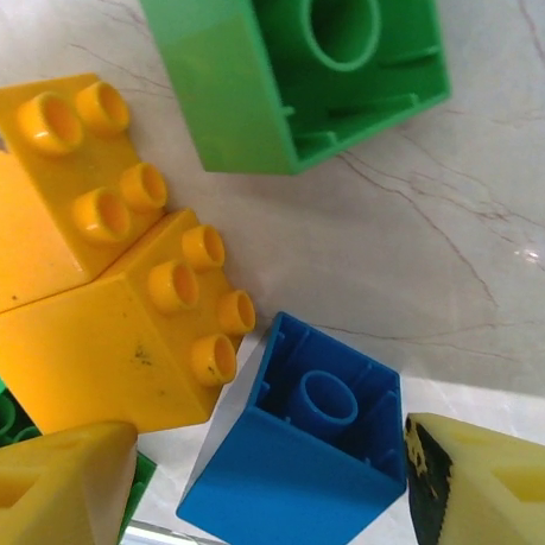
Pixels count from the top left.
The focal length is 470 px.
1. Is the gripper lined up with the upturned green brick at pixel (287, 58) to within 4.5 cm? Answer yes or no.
no
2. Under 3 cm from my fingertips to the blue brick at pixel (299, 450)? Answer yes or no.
yes
